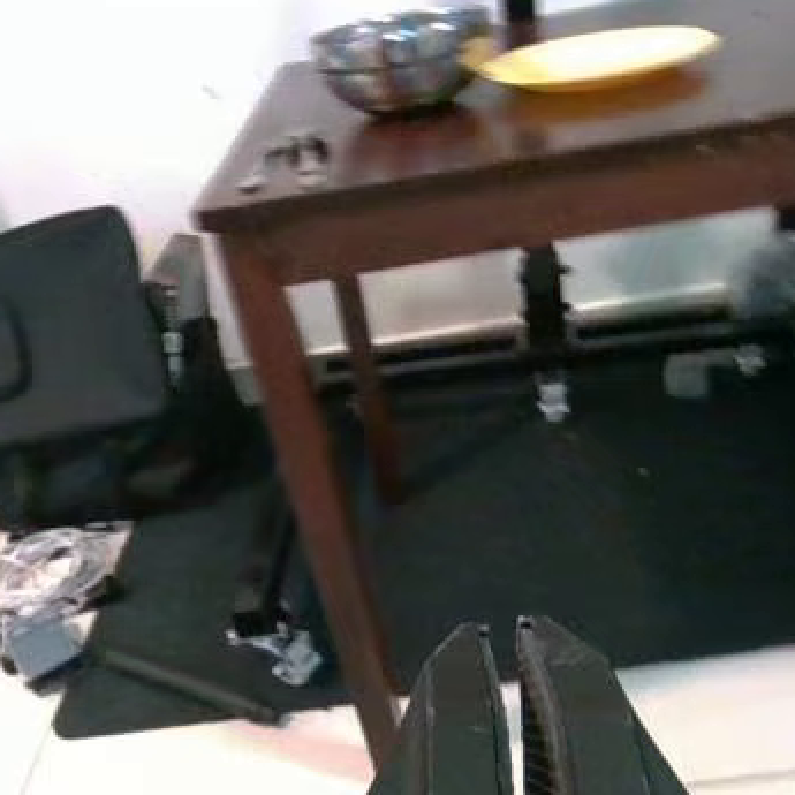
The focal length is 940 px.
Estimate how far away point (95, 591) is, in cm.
138.7
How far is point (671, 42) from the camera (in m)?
0.871
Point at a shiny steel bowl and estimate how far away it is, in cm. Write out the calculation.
Pixel: (388, 63)
Edges: (320, 75), (461, 52)
Size in pixels = √((461 − 320)² + (75 − 52)²) = 143 px
Actual size ≈ 12.2 cm
Distance from the camera = focal length × actual size ÷ size in pixels = 940 × 12.2 ÷ 143 = 80.2 cm
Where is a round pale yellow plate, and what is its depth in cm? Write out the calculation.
Pixel: (542, 74)
Edges: (490, 78), (719, 40)
Size in pixels = √((719 − 490)² + (78 − 40)²) = 232 px
Actual size ≈ 21.1 cm
Distance from the camera = focal length × actual size ÷ size in pixels = 940 × 21.1 ÷ 232 = 85.5 cm
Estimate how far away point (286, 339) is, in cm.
73.3
